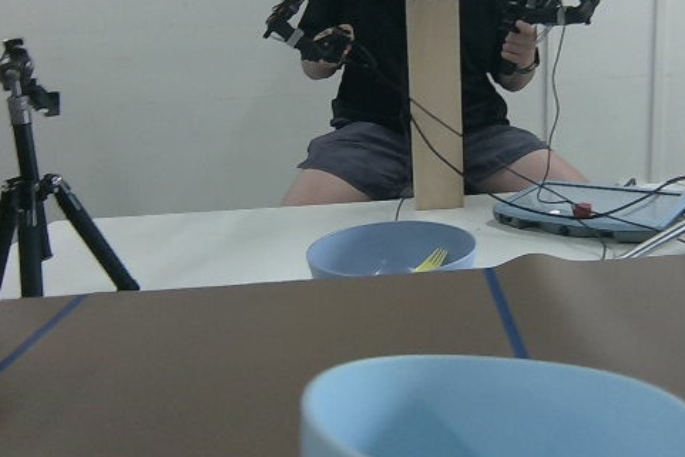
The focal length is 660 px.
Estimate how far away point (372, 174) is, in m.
1.449
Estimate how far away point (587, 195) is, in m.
1.178
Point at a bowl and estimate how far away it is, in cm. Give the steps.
Location: (385, 247)
Edges: (306, 253), (475, 241)
Span in the image = sqrt((475 - 306)^2 + (253 - 241)^2) = 169 px
Physical span: about 19.6 cm
Depth = focal length * physical span / span in the image = 660 * 19.6 / 169 = 76.5 cm
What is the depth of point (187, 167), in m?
2.478
